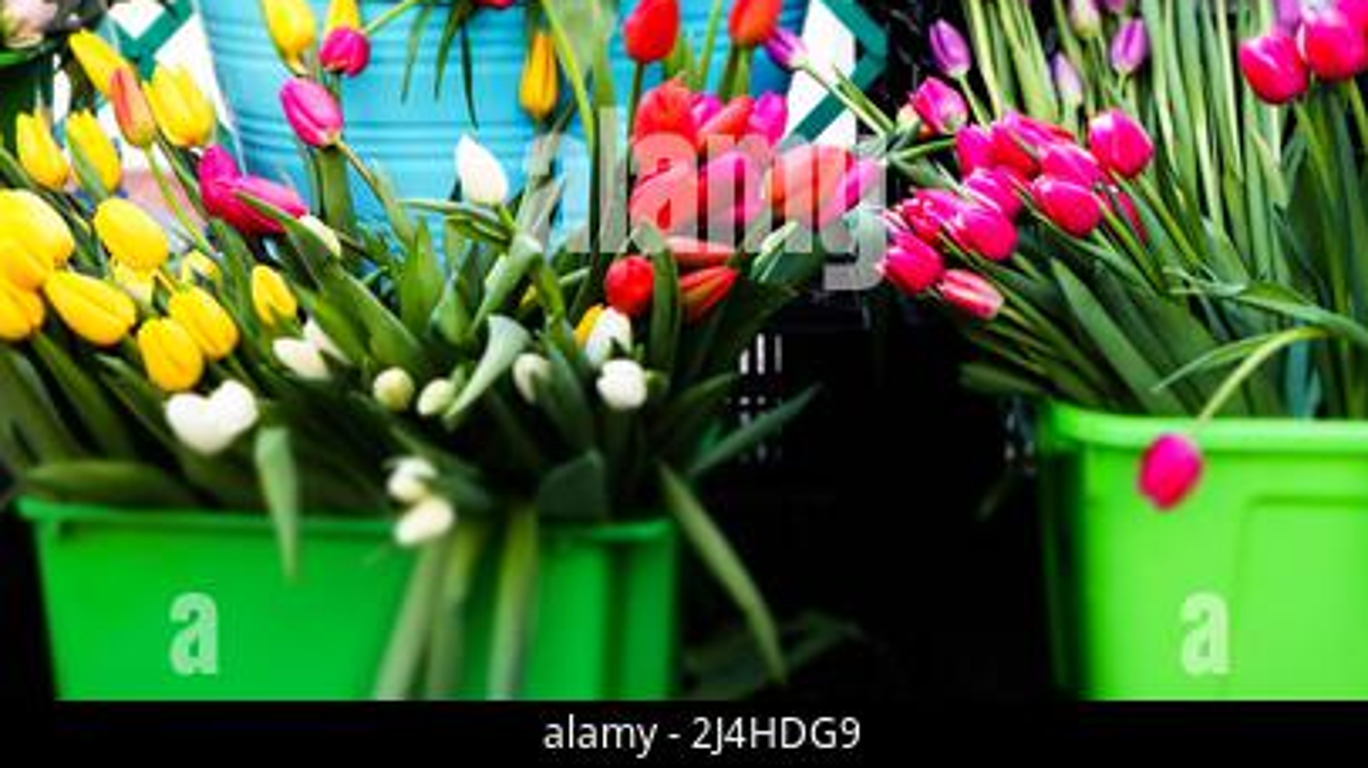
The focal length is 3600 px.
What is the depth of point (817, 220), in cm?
201.8
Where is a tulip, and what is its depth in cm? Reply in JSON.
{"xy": [92, 308], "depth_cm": 197.4}
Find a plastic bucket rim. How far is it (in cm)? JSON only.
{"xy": [520, 1], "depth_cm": 266.5}
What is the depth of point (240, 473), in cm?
195.5
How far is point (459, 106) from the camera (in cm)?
267.1
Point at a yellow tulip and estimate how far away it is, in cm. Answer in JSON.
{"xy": [288, 15], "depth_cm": 224.6}
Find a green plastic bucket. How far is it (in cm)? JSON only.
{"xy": [331, 608], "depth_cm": 195.8}
